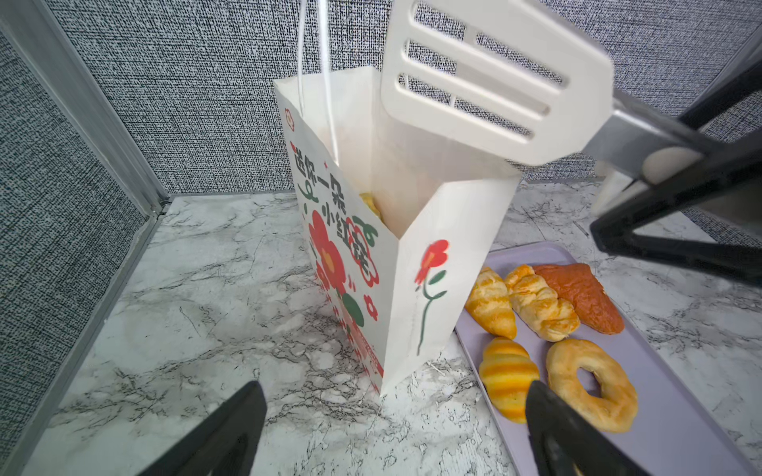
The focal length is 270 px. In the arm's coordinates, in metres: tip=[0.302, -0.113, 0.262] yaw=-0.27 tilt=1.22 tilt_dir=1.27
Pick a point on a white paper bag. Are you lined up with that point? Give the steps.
White paper bag: at (433, 267)
Spot straight below the gripper: (370, 473)
Error right in the image ≈ 0.038 m
Error up in the image ≈ 0.097 m
Image right, in the arm's axes = (cos(yaw), sin(yaw)) = (cos(-0.27), sin(-0.27)) = (0.964, -0.267)
Image up, in the arm's axes = (-sin(yaw), cos(yaw)) = (0.267, 0.964)
Move = error right × image right + error up × image up = 0.038 × (0.964, -0.267) + 0.097 × (0.267, 0.964) = (0.063, 0.083) m
Goal = tip + move = (0.302, -0.113) + (0.063, 0.083) = (0.365, -0.030) m
Length of the move = √(0.063² + 0.083²) = 0.104 m
Lined up (within 0.02 m)? 0.104 ≥ 0.02, so no
